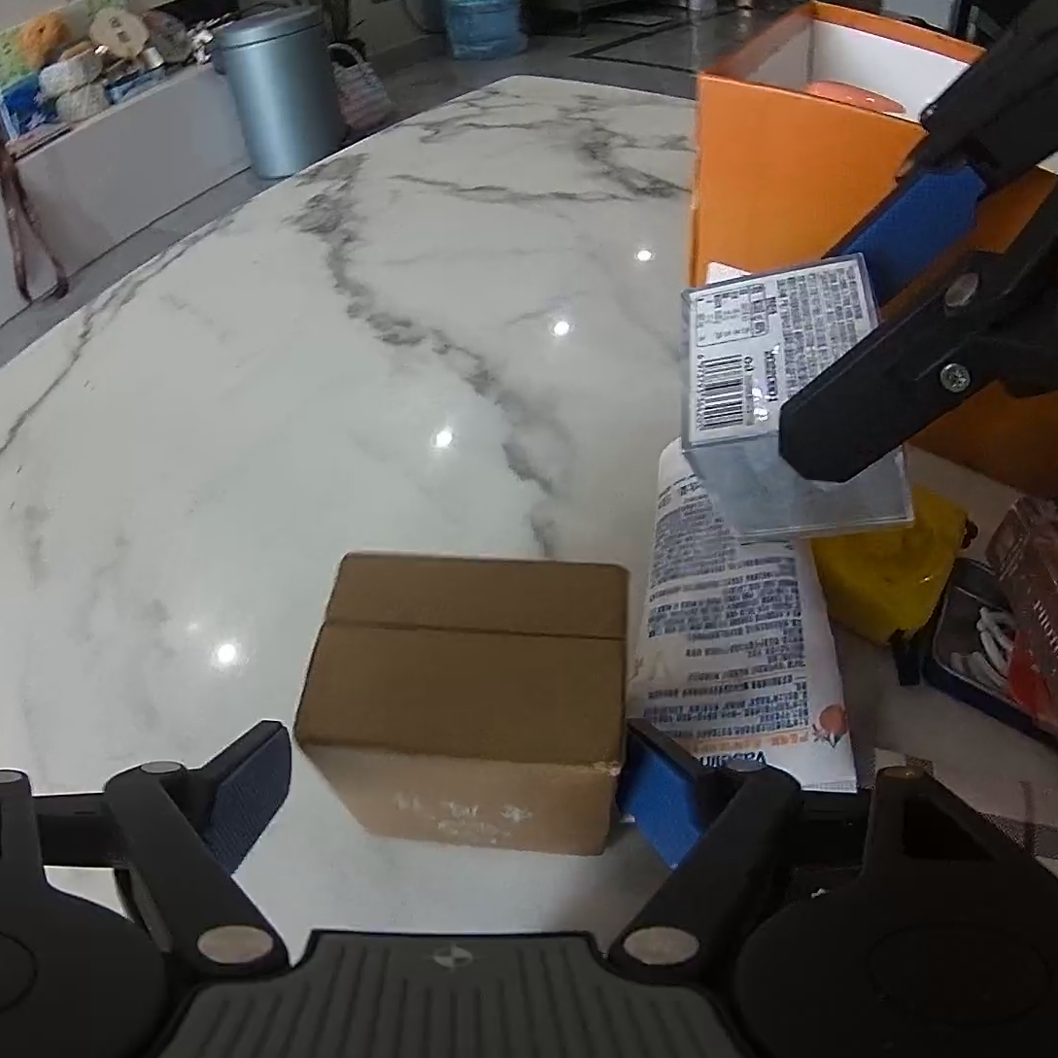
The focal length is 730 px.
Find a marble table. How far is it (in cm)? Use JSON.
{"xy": [253, 397], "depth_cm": 28.6}
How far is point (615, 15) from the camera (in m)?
2.557
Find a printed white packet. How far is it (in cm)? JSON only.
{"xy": [739, 650], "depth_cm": 16.1}
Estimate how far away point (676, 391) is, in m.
0.256
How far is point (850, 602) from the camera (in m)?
0.177
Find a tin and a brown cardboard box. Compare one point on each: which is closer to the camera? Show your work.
Tin: pixel (973, 650), depth ≈ 16.3 cm
Brown cardboard box: pixel (468, 690), depth ≈ 12.3 cm
Comparison: 12.3 < 16.3
Closer: brown cardboard box
